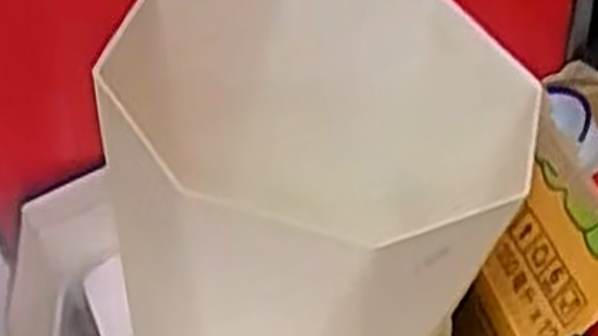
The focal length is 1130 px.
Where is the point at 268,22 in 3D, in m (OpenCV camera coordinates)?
(-0.016, -0.076, 0.592)

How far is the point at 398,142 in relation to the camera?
1.993 ft

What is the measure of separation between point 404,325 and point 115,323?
31.5 cm

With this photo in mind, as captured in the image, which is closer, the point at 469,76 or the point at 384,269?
the point at 384,269

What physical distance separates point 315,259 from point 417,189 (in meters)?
0.143

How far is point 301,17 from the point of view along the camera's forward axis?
593 millimetres

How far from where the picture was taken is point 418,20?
58.6cm

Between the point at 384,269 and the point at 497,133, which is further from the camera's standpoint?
the point at 497,133

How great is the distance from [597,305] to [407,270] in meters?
0.119

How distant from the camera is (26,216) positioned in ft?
2.265

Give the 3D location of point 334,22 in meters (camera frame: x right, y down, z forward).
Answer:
(0.019, -0.077, 0.598)

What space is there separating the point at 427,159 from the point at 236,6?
127 mm

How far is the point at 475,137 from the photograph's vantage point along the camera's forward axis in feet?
1.902

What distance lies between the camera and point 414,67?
0.596 m

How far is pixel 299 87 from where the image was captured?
2.006 feet

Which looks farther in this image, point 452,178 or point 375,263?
point 452,178

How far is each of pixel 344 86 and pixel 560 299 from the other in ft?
0.531

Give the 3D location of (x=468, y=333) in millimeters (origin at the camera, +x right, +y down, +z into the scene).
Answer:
(93, 91, 615)

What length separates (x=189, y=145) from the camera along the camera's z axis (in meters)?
0.626

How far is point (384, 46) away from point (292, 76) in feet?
0.170

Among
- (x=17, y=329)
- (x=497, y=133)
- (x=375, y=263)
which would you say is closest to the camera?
(x=375, y=263)

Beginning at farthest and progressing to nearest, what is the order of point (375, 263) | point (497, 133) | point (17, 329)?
1. point (17, 329)
2. point (497, 133)
3. point (375, 263)

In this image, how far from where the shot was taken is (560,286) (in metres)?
0.565
